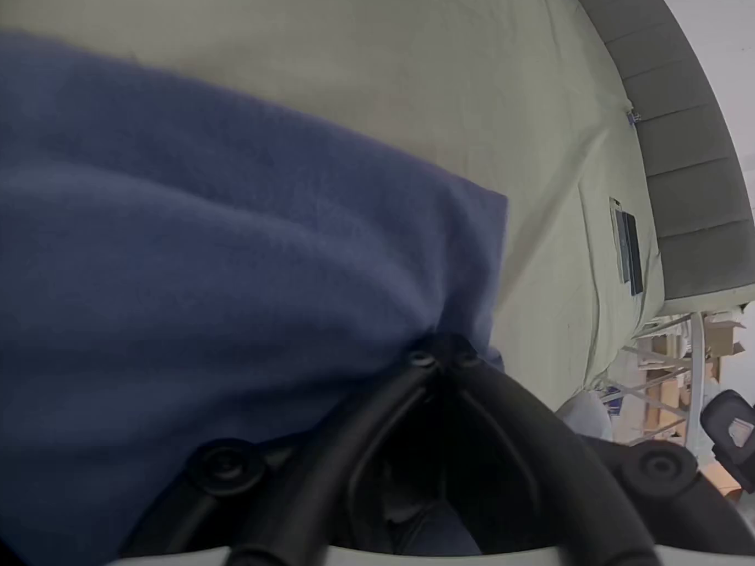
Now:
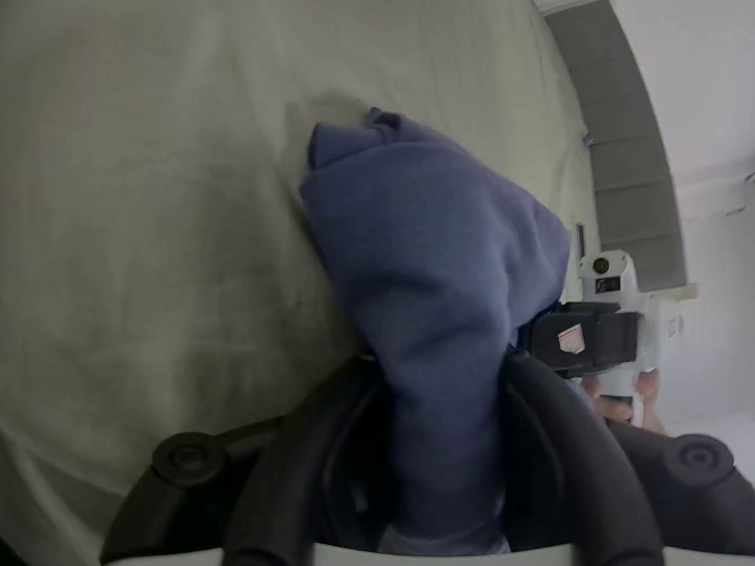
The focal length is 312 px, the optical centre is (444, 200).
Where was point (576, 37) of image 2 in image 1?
[609, 7]
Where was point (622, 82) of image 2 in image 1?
[665, 49]
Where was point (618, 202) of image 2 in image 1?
[676, 187]
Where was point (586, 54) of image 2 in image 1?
[623, 24]
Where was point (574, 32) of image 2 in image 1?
[606, 2]
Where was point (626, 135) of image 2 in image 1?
[677, 108]
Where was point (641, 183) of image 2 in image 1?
[700, 162]
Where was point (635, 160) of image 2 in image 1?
[690, 136]
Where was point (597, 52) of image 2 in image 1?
[634, 19]
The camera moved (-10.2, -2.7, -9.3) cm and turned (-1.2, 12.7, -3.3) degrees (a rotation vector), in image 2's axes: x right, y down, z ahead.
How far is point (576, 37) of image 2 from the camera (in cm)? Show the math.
In image 1: (609, 7)
Lens distortion: too large to triangulate
Depth ≈ 104.6 cm
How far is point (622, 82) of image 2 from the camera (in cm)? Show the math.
In image 1: (665, 49)
Lens distortion: too large to triangulate
Depth ≈ 94.0 cm
